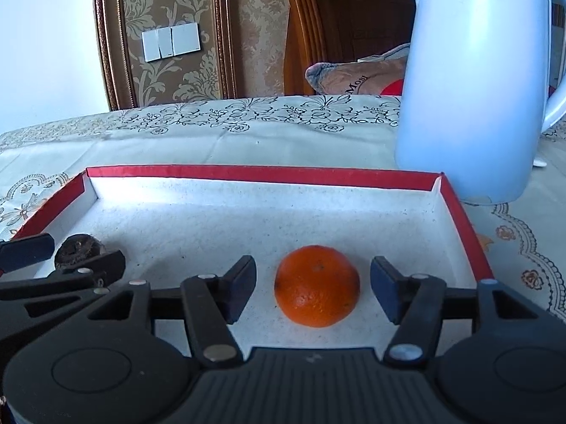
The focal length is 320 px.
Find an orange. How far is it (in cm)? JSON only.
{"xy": [317, 285], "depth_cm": 14.3}
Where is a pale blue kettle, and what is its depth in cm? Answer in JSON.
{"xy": [488, 77], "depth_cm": 21.6}
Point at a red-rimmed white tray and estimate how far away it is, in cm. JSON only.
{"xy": [263, 175], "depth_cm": 23.9}
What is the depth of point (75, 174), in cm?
31.3
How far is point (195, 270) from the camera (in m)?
0.19
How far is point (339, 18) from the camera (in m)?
1.10
